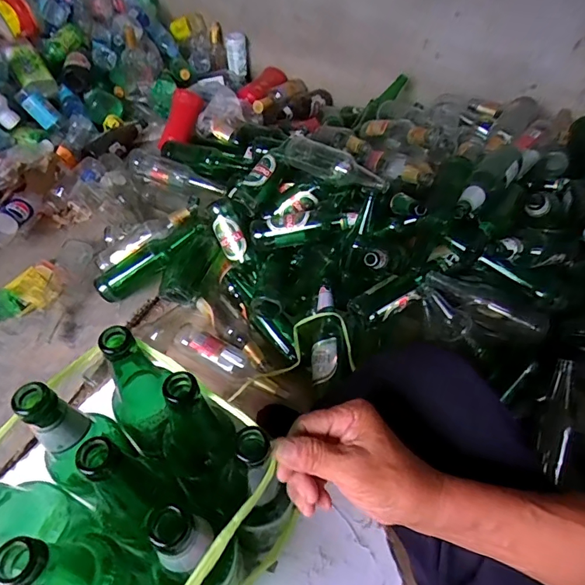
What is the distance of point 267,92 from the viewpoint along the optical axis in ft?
4.257

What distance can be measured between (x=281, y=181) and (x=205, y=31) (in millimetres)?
702

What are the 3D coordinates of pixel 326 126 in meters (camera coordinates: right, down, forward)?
(0.085, -0.419, 1.106)

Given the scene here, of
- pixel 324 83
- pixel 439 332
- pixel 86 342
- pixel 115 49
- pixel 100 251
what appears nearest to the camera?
pixel 439 332

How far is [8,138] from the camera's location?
1.098 meters

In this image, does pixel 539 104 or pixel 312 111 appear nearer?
pixel 539 104

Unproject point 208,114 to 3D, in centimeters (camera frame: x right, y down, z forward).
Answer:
(-24.1, -51.1, 126.1)

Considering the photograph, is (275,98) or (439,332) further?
(275,98)

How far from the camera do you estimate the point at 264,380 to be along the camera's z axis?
857 millimetres

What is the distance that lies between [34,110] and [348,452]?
48.85 inches

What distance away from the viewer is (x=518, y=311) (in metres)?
0.825

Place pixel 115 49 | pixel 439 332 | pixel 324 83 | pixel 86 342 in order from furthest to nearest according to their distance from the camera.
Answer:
1. pixel 324 83
2. pixel 115 49
3. pixel 86 342
4. pixel 439 332

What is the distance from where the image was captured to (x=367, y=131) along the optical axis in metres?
1.012

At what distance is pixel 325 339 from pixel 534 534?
54.8 centimetres

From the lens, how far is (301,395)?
894mm

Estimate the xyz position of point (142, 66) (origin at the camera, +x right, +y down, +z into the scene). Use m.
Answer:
(-0.438, -0.661, 1.284)

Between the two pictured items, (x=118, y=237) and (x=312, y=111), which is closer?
(x=118, y=237)

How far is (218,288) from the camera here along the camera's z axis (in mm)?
978

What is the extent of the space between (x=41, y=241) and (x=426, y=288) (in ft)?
2.953

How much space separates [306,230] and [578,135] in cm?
63.0

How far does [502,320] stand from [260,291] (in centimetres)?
48.2

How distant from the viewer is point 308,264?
3.209 feet

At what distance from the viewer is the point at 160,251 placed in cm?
94.6
